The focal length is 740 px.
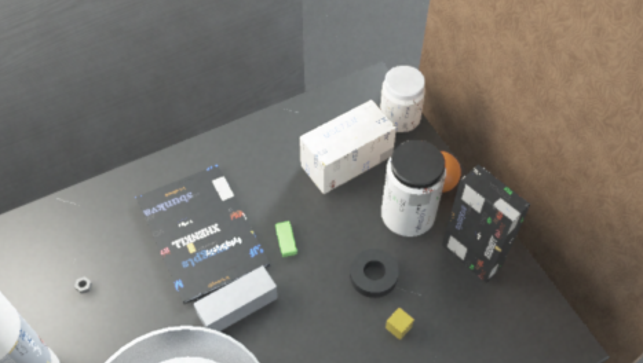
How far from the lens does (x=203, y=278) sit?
1.057m

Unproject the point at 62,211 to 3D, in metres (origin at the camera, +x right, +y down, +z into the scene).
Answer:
(-0.386, 0.045, 1.130)

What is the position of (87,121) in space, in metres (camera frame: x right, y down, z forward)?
(-0.479, -0.122, 1.553)

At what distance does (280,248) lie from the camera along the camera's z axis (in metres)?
1.094

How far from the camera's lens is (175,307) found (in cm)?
104.3

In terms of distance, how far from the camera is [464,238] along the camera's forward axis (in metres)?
1.029

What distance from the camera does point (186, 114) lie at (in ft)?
5.526

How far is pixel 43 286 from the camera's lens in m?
1.062

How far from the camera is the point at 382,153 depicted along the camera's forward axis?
115.8 cm

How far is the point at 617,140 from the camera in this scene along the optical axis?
0.947 metres

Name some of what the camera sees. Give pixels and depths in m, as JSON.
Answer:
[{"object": "cube", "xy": [399, 323], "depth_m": 0.999}, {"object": "block", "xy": [236, 300], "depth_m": 1.007}, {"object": "box", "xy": [347, 146], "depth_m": 1.102}, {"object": "jar", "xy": [413, 187], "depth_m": 0.993}]
